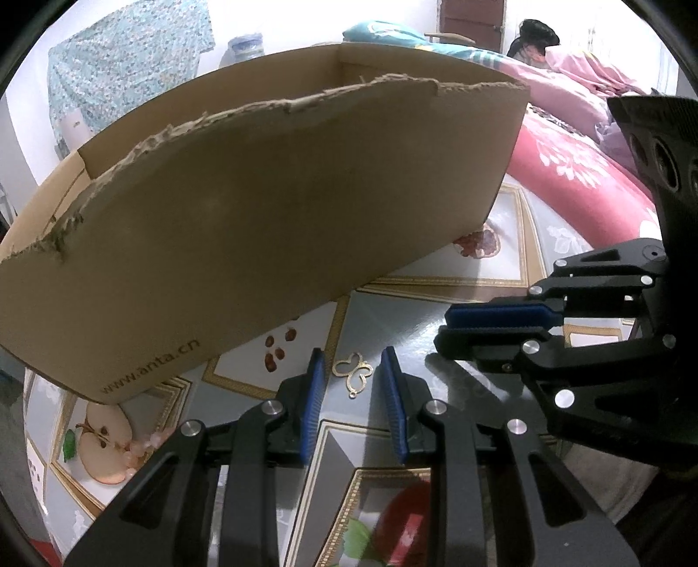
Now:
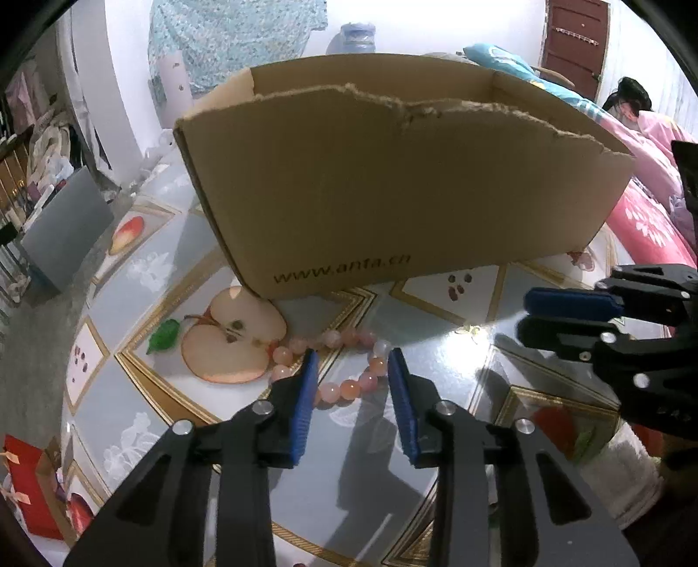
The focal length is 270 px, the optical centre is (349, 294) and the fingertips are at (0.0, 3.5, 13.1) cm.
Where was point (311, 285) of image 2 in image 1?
[138, 385]
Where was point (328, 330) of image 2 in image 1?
[156, 431]
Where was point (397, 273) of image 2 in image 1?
[214, 350]
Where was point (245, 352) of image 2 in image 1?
[113, 456]
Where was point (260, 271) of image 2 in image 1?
[88, 390]
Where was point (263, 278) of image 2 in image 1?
[95, 393]
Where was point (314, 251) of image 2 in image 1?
[121, 359]
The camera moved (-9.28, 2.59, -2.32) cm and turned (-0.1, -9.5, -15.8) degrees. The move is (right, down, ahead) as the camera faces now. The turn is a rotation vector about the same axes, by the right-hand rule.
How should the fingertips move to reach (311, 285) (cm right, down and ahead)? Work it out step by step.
Same point in image 1: (138, 385)
Lens distortion: too large to triangulate
Depth by eye ≈ 15.4 cm
Right of the camera = (x - centre x) × depth / focal length = (311 - 349) × 15.4 / 270 = -2.2 cm
Down from the camera = (y - centre y) × depth / focal length = (285 - 294) × 15.4 / 270 = -0.5 cm
From the fingertips = (right, down, depth) - fingertips = (-2.2, -0.5, 15.4) - (0.0, 3.5, 13.1) = (-2.2, -4.0, 2.3) cm
Between the fingers? no
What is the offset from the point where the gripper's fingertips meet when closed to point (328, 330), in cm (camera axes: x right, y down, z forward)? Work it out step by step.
Same point in image 1: (156, 431)
Lens distortion: too large to triangulate
Depth by eye ≈ 14.4 cm
Right of the camera = (x - centre x) × depth / focal length = (328 - 349) × 14.4 / 270 = -1.1 cm
Down from the camera = (y - centre y) × depth / focal length = (330 - 294) × 14.4 / 270 = 1.9 cm
From the fingertips = (right, down, depth) - fingertips = (-1.1, 1.9, 14.4) - (0.0, 3.5, 13.1) = (-1.1, -1.6, 1.3) cm
Between the fingers? no
